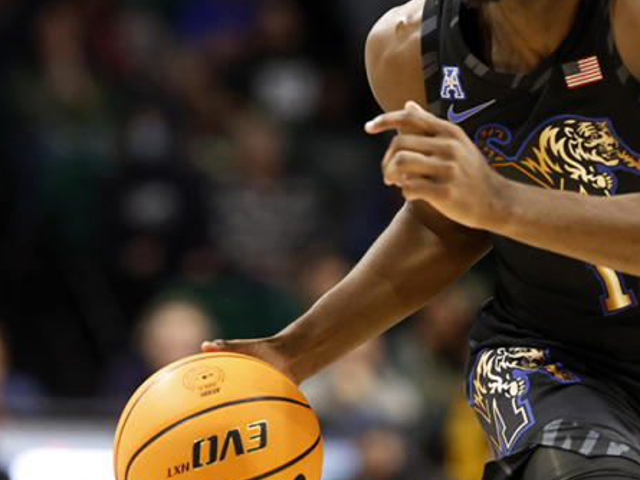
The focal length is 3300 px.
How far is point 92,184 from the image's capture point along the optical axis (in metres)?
19.1

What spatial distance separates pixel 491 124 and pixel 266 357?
2.83 ft

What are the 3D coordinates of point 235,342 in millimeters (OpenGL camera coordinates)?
(-198, -240, -7731)

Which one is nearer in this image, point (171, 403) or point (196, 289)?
point (171, 403)

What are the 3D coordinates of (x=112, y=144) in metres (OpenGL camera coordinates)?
(-1.20, 0.56, -19.21)

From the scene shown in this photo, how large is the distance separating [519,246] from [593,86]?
1.80 feet

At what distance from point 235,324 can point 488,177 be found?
37.2ft

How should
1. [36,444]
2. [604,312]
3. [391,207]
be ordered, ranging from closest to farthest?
[604,312], [36,444], [391,207]

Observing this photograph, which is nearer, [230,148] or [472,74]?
[472,74]

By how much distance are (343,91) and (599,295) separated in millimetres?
13080

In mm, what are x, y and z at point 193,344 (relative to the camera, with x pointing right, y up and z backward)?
(-597, -491, -15597)

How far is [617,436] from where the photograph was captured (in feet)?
21.5

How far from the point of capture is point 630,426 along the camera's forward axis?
6752 mm

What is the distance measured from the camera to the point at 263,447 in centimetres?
725

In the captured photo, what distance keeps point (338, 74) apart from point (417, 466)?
18.9 ft

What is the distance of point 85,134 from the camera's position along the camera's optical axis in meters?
19.2

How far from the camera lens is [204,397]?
728cm

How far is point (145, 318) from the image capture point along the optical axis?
1782 cm

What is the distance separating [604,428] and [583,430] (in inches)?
1.9

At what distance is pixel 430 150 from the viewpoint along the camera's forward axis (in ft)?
19.0

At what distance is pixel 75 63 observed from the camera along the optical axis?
19.5 m

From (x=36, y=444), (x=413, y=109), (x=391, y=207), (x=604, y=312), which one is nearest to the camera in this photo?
(x=413, y=109)

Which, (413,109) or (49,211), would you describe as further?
(49,211)
